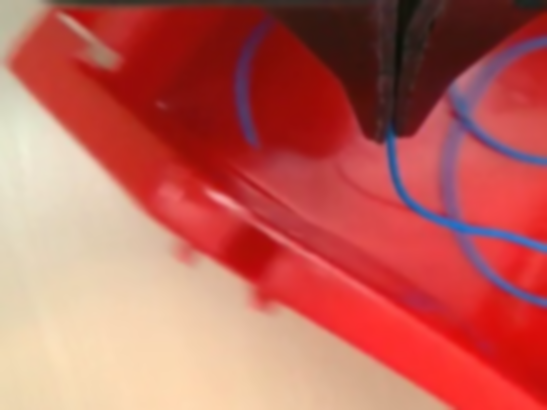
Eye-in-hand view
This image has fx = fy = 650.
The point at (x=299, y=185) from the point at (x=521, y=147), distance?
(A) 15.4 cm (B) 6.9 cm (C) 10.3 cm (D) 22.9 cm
B
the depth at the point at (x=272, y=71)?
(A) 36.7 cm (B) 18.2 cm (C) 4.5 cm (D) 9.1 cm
B
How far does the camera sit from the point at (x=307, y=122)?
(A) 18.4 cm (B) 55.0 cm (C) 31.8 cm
A
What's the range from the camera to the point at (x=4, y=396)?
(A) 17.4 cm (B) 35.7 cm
A
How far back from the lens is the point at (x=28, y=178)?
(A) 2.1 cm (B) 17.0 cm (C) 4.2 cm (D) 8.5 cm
B
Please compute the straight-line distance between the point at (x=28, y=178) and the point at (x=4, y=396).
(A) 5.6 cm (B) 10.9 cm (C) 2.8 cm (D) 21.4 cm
A
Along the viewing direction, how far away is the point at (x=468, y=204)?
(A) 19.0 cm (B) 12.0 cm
A
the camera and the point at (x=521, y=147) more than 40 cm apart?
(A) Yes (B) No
B
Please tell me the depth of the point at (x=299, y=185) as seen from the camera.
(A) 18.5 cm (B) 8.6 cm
A
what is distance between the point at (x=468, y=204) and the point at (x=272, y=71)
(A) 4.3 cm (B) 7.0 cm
B
